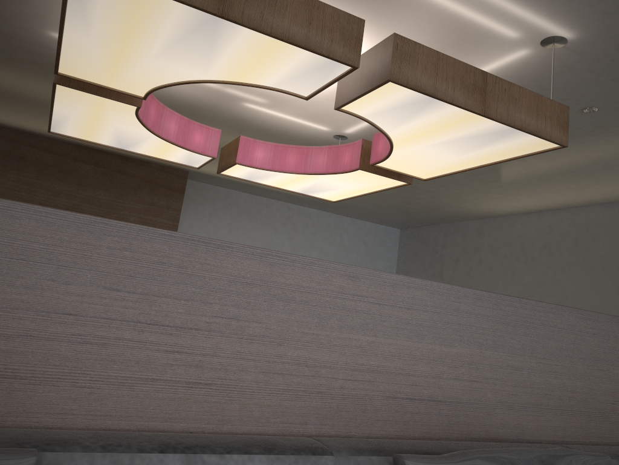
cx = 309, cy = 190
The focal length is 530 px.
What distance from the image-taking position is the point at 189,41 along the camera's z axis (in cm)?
222

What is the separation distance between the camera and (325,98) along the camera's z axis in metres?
4.12

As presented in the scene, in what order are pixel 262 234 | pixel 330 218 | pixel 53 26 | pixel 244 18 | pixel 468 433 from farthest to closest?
pixel 330 218, pixel 262 234, pixel 53 26, pixel 244 18, pixel 468 433

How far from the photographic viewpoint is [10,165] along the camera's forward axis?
20.3ft

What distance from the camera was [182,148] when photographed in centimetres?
380

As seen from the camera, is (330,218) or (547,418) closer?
(547,418)

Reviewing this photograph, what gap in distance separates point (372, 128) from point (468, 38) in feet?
5.51

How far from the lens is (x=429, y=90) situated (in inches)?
94.0

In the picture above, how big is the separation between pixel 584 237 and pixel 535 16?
4.12 meters

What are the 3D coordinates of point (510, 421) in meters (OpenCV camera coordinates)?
(0.55, 0.63, 1.45)

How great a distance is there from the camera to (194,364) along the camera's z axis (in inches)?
43.0

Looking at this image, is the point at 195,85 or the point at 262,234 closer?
the point at 195,85

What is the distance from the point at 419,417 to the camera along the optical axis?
52.0 inches

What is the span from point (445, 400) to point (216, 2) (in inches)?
60.3

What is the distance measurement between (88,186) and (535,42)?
17.7 ft

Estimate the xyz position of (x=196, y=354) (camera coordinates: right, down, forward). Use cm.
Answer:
(-23, 34, 110)

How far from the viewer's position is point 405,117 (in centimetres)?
270

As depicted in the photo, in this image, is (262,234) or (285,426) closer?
(285,426)

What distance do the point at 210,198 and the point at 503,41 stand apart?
547 centimetres

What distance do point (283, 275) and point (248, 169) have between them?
3015 millimetres

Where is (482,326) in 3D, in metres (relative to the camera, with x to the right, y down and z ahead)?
(0.47, 0.37, 1.46)

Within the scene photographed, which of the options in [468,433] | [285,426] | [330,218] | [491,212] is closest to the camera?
[285,426]

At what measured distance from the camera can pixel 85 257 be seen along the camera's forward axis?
1.03m
